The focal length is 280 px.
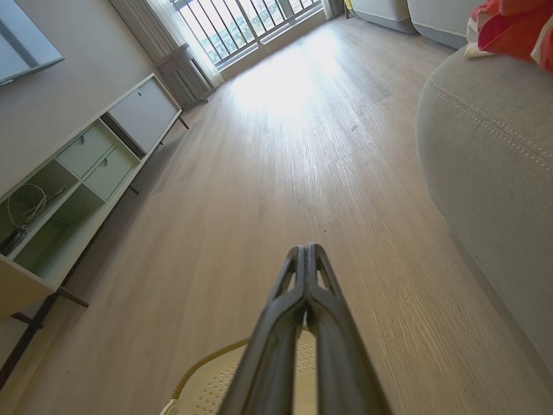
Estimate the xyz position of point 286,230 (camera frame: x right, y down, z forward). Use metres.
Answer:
(0.031, 0.074, 0.895)

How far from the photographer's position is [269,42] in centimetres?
331.6

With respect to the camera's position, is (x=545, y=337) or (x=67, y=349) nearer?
(x=545, y=337)

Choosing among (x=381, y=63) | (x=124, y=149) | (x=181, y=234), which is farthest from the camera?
(x=124, y=149)

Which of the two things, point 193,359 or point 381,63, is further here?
point 381,63

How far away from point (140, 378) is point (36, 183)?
43.71 inches

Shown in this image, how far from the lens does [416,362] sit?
0.46 meters

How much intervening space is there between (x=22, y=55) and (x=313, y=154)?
6.160ft

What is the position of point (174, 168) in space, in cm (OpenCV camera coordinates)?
(-68.9, -26.8, 200.5)

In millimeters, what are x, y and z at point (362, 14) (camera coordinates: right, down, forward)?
(638, -1434, 2035)

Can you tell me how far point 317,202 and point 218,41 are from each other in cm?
328.5

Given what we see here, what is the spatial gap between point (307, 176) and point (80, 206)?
3.881 ft

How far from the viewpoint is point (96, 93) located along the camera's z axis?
2269 millimetres

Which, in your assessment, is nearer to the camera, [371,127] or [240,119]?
[371,127]

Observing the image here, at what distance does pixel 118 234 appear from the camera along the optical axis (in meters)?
1.67

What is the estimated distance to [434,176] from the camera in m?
0.41

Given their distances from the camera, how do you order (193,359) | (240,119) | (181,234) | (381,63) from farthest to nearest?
(240,119), (381,63), (181,234), (193,359)

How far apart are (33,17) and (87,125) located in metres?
1.24

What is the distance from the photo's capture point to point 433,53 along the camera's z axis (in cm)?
120.6

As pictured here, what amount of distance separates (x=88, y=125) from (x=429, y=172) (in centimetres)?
170.3

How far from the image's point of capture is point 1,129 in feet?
5.09

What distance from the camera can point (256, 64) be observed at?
3308 mm

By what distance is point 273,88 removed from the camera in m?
2.18
